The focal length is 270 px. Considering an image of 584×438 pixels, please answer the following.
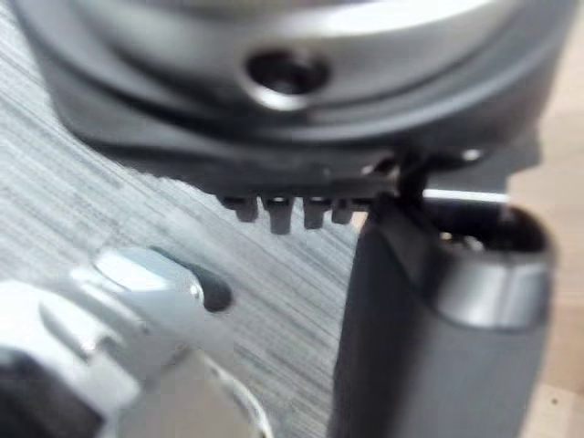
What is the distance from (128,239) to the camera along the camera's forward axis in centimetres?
50.3

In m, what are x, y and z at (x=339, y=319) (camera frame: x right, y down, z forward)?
(0.083, 0.192, 0.619)

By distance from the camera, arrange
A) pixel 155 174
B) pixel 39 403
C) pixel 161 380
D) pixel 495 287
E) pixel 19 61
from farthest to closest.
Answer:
pixel 19 61, pixel 161 380, pixel 39 403, pixel 155 174, pixel 495 287

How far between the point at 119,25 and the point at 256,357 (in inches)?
23.13

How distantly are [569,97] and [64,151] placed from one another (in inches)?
27.52

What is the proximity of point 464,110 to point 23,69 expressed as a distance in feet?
2.43

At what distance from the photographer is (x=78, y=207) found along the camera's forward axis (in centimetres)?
48.3

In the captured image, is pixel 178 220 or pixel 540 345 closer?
pixel 540 345

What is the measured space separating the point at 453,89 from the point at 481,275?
0.103ft

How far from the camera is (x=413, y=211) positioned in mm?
54

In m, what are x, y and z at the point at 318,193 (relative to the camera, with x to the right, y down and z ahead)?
(0.004, -0.011, 0.071)

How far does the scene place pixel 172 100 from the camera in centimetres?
4.8

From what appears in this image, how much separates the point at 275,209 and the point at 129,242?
19.41 inches

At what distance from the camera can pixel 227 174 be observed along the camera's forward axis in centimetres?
6.1

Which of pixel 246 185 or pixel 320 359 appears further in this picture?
pixel 320 359

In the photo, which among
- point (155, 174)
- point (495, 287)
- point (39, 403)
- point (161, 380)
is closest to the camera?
point (495, 287)

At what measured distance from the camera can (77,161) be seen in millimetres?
489

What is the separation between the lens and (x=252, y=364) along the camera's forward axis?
54.9cm

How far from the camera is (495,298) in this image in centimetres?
3.8

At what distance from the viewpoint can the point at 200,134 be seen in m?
0.05

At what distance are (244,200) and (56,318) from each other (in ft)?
0.57

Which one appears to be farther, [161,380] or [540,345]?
[161,380]

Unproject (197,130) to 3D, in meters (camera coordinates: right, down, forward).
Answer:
(-0.020, -0.020, 0.051)
